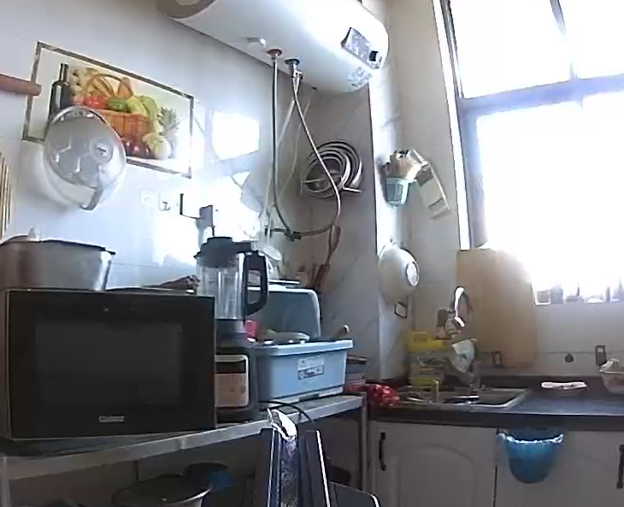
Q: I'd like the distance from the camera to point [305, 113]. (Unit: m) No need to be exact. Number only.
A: 2.1
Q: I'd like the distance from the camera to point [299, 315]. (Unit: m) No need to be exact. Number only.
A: 1.7
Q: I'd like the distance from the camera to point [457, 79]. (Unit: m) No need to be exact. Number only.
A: 2.3
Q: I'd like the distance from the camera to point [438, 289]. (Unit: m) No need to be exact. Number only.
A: 2.1
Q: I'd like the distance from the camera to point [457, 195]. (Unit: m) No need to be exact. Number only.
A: 2.1
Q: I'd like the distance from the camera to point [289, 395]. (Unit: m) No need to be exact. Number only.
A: 1.4
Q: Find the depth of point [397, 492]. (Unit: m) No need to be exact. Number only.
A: 1.5
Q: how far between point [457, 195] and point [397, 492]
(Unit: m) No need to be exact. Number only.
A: 1.2
